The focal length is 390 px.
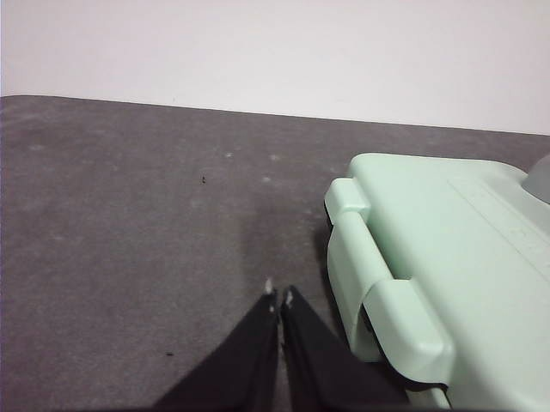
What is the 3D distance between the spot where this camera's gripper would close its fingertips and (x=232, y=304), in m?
0.18

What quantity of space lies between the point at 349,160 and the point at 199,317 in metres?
0.35

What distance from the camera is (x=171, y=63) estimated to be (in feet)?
2.09

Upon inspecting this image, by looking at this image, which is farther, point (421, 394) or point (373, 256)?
point (373, 256)

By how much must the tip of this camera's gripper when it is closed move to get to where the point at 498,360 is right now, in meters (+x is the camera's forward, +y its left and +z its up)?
(0.040, -0.089, -0.035)

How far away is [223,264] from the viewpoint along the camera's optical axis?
330mm

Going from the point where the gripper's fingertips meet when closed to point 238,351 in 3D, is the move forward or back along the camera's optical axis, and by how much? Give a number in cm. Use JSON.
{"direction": "back", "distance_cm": 4.1}

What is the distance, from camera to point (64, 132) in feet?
1.74

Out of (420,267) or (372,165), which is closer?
(420,267)

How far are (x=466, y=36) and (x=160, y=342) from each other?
696mm

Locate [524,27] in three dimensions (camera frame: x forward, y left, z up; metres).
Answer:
(0.677, -0.422, 0.312)

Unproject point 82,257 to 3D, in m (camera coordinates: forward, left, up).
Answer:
(0.318, 0.161, -0.042)

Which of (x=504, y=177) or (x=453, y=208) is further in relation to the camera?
(x=504, y=177)

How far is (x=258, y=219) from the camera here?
39.6 centimetres

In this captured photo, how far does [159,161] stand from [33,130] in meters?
0.19

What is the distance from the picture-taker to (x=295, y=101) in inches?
27.71

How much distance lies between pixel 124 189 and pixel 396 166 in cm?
28.0

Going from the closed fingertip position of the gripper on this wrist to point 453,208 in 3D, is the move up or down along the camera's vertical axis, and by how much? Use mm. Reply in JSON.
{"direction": "up", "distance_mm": 28}

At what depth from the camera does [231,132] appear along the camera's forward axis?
23.63 inches

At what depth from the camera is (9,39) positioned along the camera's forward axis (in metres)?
0.59

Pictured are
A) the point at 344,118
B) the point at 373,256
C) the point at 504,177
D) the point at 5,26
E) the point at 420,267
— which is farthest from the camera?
the point at 344,118

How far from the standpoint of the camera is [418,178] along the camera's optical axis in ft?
1.03

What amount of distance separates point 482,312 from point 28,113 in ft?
2.08

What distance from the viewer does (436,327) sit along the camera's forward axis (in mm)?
183

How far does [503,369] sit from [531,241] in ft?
0.38

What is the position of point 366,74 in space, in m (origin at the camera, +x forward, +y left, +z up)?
(0.696, -0.151, 0.235)

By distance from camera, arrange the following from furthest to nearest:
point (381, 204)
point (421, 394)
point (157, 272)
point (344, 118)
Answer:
1. point (344, 118)
2. point (157, 272)
3. point (381, 204)
4. point (421, 394)
